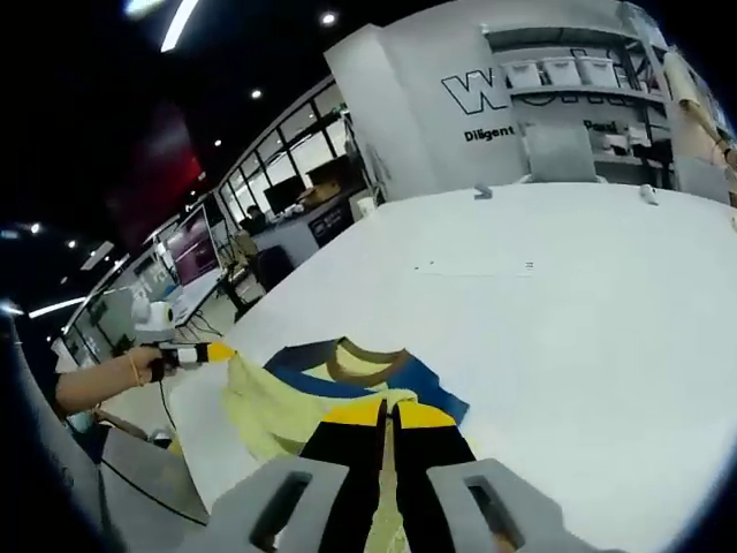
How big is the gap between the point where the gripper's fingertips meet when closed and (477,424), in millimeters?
138

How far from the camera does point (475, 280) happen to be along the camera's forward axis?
40.0 centimetres

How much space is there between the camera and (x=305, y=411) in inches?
10.05

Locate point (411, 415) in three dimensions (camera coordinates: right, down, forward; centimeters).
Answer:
(1.2, 5.3, 9.1)

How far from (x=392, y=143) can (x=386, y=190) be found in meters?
0.573

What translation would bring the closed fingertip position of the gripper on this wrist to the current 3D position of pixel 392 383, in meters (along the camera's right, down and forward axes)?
(0.000, 0.061, 0.154)

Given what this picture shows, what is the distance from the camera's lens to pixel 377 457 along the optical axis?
0.067 meters

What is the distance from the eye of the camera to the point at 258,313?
62.0 centimetres

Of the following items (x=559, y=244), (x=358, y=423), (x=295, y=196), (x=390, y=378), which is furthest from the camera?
(x=295, y=196)

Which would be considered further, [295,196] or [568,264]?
[295,196]

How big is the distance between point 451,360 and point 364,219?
857 mm

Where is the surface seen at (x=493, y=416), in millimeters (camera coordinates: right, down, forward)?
(111, 129, 203)

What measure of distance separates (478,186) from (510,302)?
1.934 feet

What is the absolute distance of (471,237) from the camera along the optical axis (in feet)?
1.756

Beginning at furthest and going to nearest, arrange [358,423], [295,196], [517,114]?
1. [295,196]
2. [517,114]
3. [358,423]

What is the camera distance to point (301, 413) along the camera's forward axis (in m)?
0.256

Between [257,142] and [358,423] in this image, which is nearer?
[358,423]

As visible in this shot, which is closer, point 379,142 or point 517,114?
point 517,114

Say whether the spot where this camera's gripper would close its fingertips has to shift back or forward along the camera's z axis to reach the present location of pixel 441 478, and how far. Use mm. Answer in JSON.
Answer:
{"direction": "back", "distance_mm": 79}

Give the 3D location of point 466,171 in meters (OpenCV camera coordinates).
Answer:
(0.908, -1.268, 2.309)

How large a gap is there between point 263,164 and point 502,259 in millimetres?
5394

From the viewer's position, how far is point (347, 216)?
8.256 ft

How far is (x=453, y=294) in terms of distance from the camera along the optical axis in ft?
1.286

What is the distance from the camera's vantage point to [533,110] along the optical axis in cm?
150.3

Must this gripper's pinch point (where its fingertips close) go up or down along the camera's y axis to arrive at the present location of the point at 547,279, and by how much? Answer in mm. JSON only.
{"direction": "up", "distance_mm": 69}

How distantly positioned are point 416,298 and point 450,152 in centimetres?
246.4

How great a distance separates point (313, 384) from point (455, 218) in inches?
22.81
